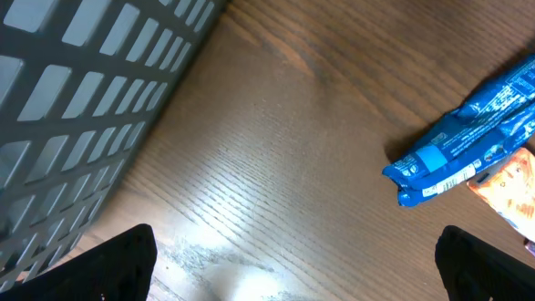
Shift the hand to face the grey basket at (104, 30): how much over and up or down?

The move is 3.3 inches to the left and 2.3 inches up.

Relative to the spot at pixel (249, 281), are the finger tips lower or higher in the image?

In the image, the finger tips appear higher than the spot at pixel (249, 281).

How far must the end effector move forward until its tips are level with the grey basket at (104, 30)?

I'd say 2.7 inches.

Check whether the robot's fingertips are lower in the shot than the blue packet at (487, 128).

Yes.

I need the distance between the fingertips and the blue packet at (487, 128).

9.3 inches from the fingertips.

